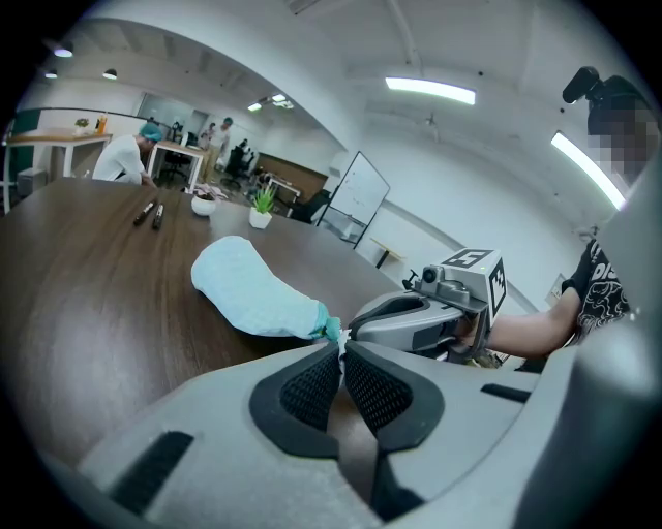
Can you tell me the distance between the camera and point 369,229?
10.407 feet

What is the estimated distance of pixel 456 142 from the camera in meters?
1.97

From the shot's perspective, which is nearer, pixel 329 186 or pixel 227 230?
pixel 227 230

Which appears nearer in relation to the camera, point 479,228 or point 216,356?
point 216,356

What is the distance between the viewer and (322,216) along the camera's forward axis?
2217 mm

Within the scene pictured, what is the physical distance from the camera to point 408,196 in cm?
266.9

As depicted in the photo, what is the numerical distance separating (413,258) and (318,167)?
334.5 cm

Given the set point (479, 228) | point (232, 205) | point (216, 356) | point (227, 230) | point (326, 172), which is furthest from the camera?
point (326, 172)

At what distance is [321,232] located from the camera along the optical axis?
78.4 cm

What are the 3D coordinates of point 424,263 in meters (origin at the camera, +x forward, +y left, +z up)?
(2.649, -1.595, 0.012)

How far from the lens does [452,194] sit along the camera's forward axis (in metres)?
2.24

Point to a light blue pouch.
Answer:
(253, 290)

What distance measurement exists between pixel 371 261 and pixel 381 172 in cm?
189.7

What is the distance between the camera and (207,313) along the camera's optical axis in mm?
152

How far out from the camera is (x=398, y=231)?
287.1 cm

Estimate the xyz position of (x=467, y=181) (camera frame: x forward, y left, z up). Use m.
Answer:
(2.066, -2.255, 1.455)

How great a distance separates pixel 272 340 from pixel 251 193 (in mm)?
4588

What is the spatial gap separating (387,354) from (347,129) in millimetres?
3896
